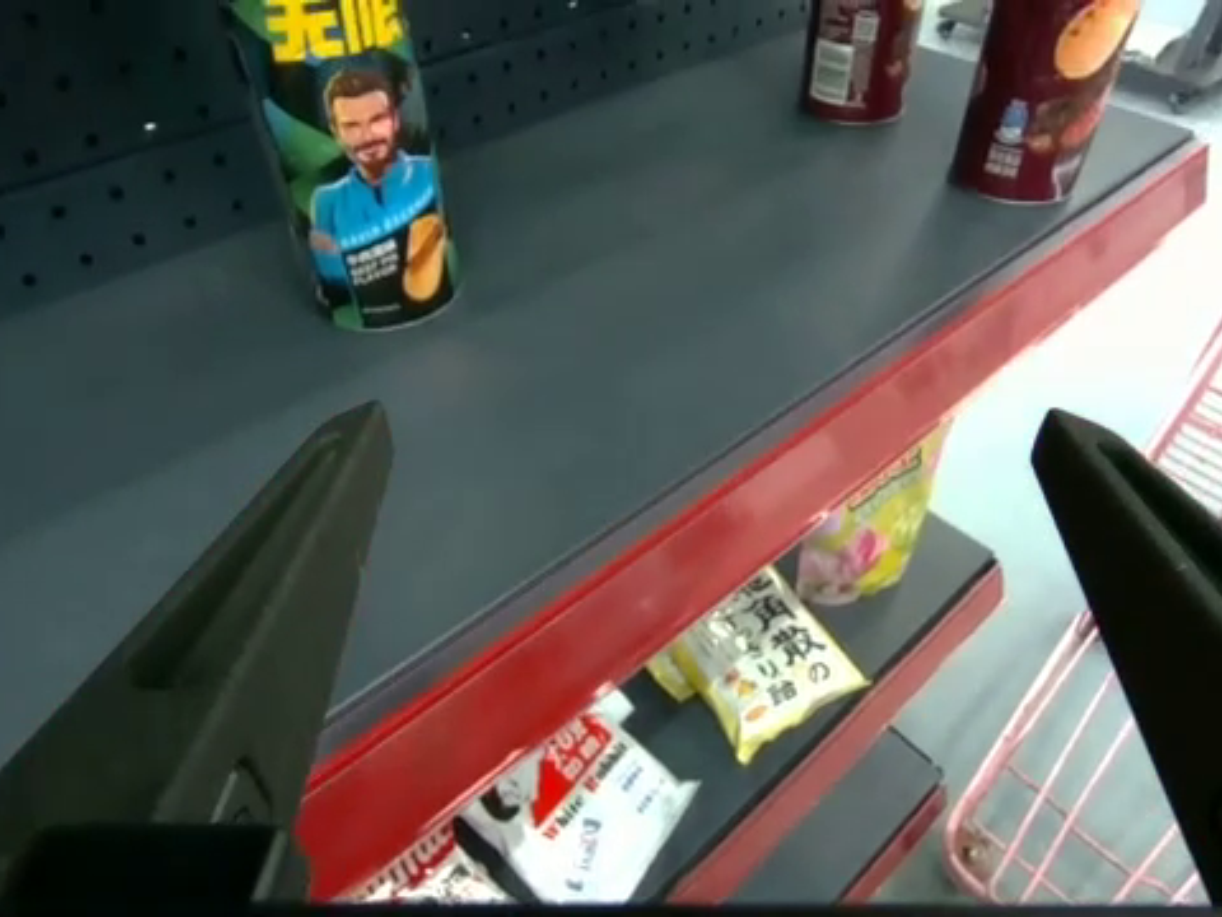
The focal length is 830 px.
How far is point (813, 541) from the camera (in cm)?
70.9
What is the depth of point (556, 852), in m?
0.58
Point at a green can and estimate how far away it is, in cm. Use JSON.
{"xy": [327, 49], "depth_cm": 29.0}
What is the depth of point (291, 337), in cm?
37.2
